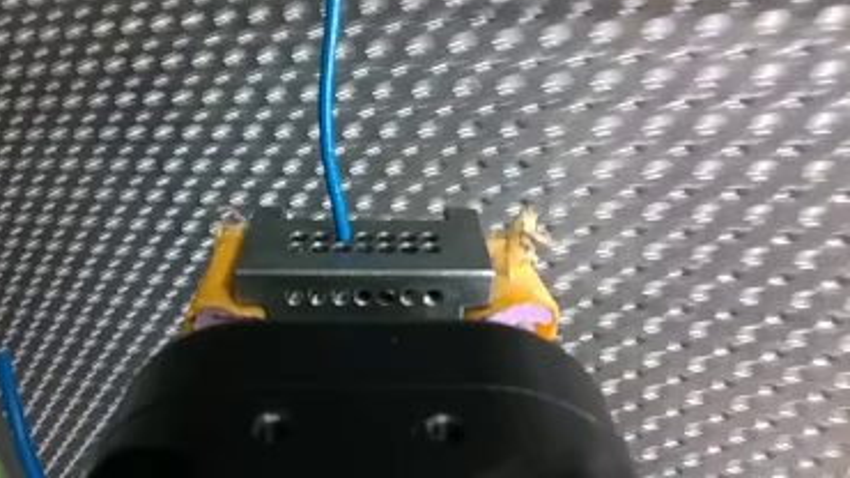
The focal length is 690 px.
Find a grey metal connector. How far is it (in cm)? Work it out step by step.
Pixel: (359, 253)
Opposite edges: (233, 265), (490, 265)
Apparent size = 490 - 233 = 257 px
Actual size: about 4.3 cm
Distance = focal length * actual size / apparent size = 690 * 4.3 / 257 = 11.5 cm
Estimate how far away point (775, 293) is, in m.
0.304
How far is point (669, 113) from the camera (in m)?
0.288
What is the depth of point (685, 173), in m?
0.296
